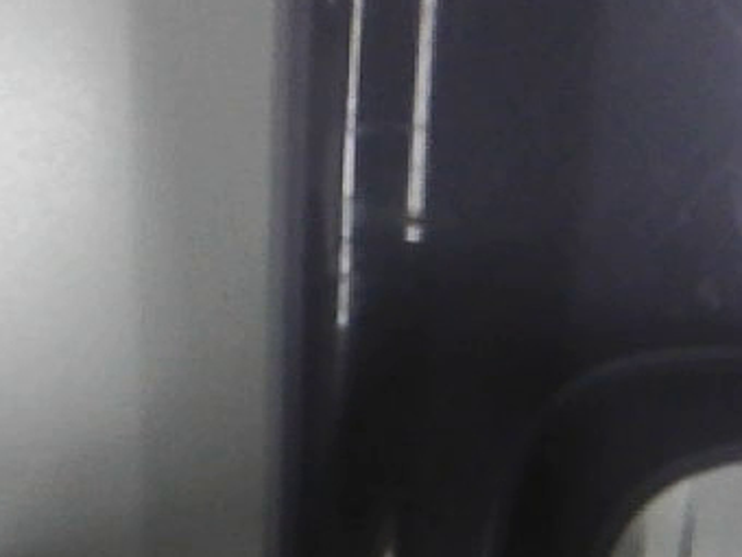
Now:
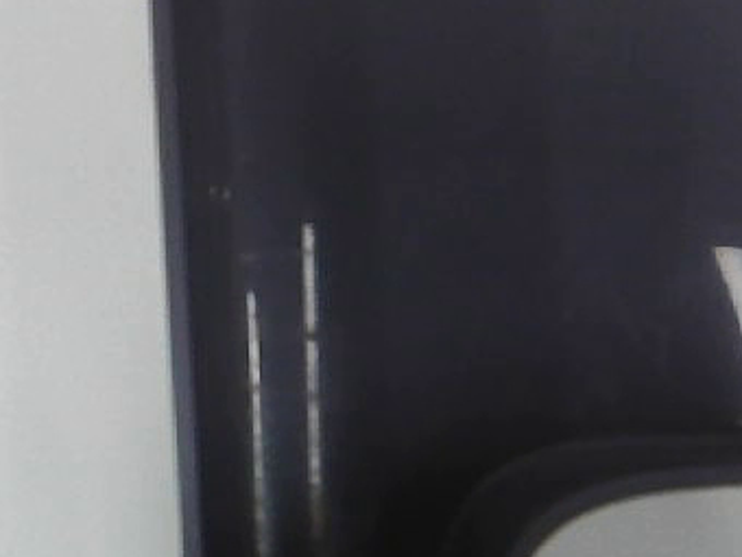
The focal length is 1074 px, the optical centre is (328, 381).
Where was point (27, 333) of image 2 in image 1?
out of view
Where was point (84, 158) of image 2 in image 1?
out of view
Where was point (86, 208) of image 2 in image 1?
out of view
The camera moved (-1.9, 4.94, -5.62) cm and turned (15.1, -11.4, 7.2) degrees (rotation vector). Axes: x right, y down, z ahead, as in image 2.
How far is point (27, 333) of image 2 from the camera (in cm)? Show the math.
Match in image 1: out of view, so can't triangulate
Depth by eye ≈ 17.7 cm
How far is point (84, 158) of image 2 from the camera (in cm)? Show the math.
Match in image 1: out of view, so can't triangulate
Depth by eye ≈ 17.4 cm
